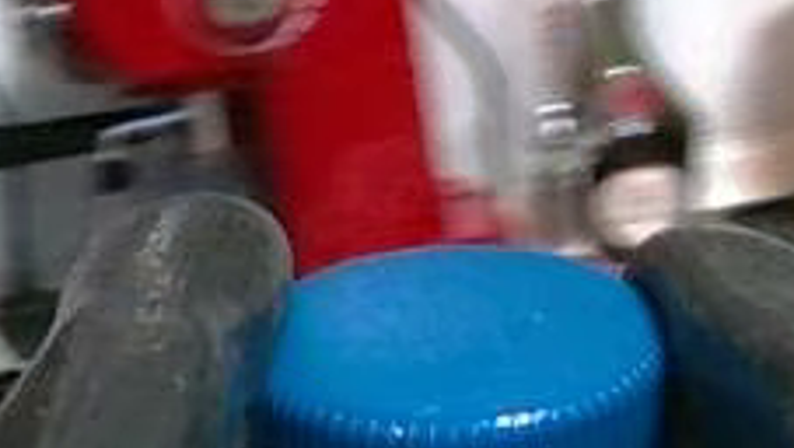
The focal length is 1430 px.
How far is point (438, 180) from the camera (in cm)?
78.3
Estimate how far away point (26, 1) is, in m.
0.743
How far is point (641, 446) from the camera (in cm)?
8.6
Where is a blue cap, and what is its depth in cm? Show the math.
Pixel: (463, 393)
Opposite edges: (266, 417), (658, 429)
Size in the image = √((658 - 266)² + (429 - 417)²) = 392 px
Actual size ≈ 2.4 cm
Depth = focal length · actual size / size in the image = 1430 · 2.4 / 392 = 8.8 cm
